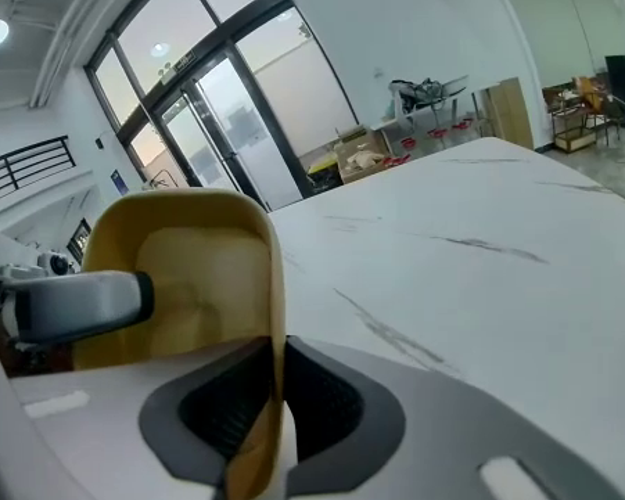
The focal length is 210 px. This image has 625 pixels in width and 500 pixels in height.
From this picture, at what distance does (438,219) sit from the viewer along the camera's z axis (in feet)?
0.791

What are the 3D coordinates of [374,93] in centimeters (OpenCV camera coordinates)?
(72.5, -166.9, 192.4)

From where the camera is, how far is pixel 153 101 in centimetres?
213.6

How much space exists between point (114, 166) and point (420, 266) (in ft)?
14.528

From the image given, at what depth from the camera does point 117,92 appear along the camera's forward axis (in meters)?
2.047

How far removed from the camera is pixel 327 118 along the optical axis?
2.277m

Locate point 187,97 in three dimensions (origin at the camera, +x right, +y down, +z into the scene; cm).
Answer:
(-166.8, -212.2, 215.6)

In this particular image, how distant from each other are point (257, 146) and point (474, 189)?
9.130ft

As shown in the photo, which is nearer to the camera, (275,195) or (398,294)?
(398,294)

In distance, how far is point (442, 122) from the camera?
1.595 meters

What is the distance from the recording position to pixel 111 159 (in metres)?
2.448

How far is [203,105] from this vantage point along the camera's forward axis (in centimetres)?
223.8

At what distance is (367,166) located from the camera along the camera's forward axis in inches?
65.27

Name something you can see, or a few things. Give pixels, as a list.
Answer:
- carrier (473, 445)

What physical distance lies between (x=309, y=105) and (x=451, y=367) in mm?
2765

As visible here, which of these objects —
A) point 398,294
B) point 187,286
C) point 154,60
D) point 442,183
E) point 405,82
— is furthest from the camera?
point 154,60

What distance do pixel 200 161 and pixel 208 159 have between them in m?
0.153

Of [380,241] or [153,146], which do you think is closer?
[380,241]
